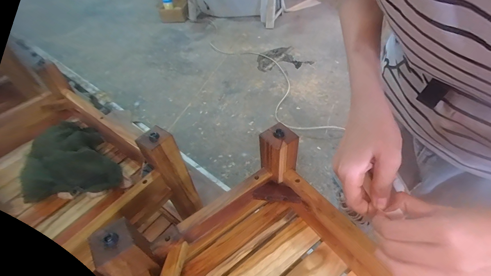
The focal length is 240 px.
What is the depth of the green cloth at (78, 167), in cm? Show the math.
Edge pixels: (20, 177), (124, 177)
Real span ≈ 21.4 cm
Span in the image = 124 - 20 = 104 px
Depth = focal length * real span / span in the image = 240 * 21.4 / 104 = 49.4 cm
